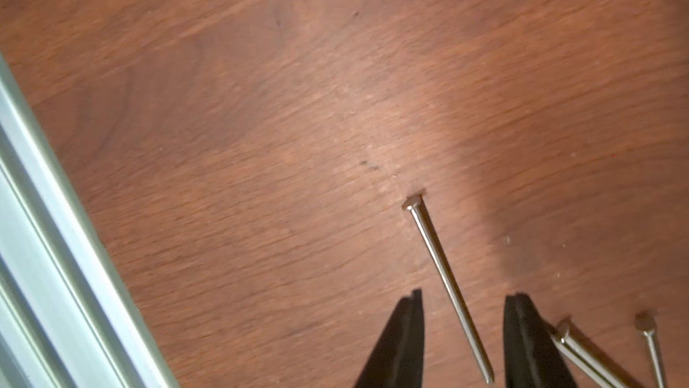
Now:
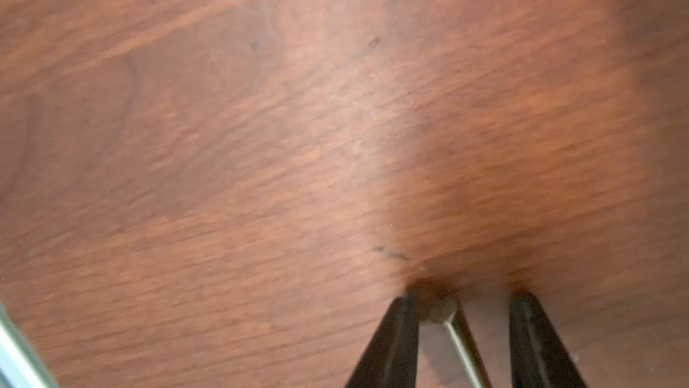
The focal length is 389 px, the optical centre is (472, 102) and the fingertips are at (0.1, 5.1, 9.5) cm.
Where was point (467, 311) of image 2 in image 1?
[429, 206]
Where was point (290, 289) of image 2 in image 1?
[302, 199]
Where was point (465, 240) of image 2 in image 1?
[422, 151]
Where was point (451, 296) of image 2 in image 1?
[416, 196]
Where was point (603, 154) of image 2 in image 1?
[509, 81]
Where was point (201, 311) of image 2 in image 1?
[238, 223]
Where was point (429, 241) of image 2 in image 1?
[398, 155]
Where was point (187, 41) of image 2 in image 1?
[235, 23]
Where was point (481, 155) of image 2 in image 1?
[428, 88]
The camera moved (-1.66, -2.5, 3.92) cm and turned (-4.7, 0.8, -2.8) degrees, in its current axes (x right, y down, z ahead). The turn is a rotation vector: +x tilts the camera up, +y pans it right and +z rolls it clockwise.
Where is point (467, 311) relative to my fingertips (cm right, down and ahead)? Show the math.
Match in image 1: (429, 206)
Lens distortion: small
With the camera's turn undone = (429, 206) rotated by (4.7, -0.8, 2.8) degrees = (420, 170)
Shift in y = 170 - 311 = -141 px
Pixels from centre = 170 - 102 = 68 px
Depth = (focal length * move down - pixels from centre * move ahead) / shift = (389 * (-2.5) - 68 * 3.92) / (-141) = (-972.5 - 266.56) / (-141) = -1239.06 / (-141) = 8.8 cm
Right of the camera ~ -0.1 cm
Down from the camera ~ 4.4 cm
Offset = (right, down, depth) - fingertips = (-0.1, 4.4, 8.8) - (0.1, 5.1, 9.5) = (-0.2, -0.7, -0.7) cm
Between the fingers? yes
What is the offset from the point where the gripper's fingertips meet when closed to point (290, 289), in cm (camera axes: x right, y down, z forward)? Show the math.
Match in image 1: (302, 199)
Lens distortion: small
With the camera's turn undone = (302, 199) rotated by (4.7, -0.8, 2.8) degrees = (295, 158)
Shift in y = 158 - 289 = -131 px
Pixels from centre = 158 - 102 = 56 px
Depth = (focal length * move down - pixels from centre * move ahead) / shift = (389 * (-2.5) - 56 * 3.92) / (-131) = (-972.5 - 219.52) / (-131) = -1192.02 / (-131) = 9.1 cm
Right of the camera ~ -4.2 cm
Down from the camera ~ 4.1 cm
Offset = (right, down, depth) - fingertips = (-4.2, 4.1, 9.1) - (0.1, 5.1, 9.5) = (-4.3, -1.0, -0.4) cm
Between the fingers? maybe
